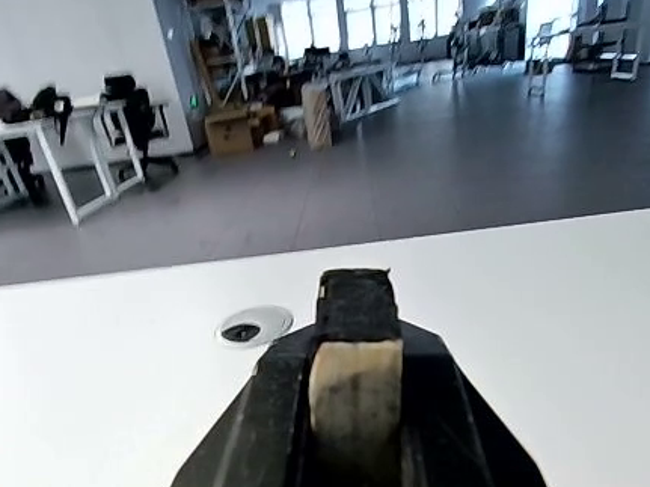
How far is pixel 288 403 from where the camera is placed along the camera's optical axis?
0.062 metres

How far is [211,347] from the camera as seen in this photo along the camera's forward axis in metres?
0.296

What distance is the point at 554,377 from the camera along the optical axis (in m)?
0.215

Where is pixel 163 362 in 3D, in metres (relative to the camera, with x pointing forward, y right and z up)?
(0.289, -0.101, -0.075)

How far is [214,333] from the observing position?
1.021ft

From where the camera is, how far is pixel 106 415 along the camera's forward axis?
24.9 cm

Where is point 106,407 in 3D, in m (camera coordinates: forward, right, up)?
(0.257, -0.122, -0.092)

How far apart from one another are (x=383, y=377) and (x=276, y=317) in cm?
26.2

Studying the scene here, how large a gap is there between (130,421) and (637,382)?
257mm

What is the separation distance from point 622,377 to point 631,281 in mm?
103

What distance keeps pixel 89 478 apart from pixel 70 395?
81mm

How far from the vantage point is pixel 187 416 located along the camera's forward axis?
0.237 meters

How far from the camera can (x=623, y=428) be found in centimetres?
18.0

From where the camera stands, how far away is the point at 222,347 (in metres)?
0.294

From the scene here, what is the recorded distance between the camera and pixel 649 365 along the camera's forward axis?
212 mm

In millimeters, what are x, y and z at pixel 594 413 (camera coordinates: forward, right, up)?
(190, 121, -76)

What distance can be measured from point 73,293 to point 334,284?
396 mm

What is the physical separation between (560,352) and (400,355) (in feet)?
0.695
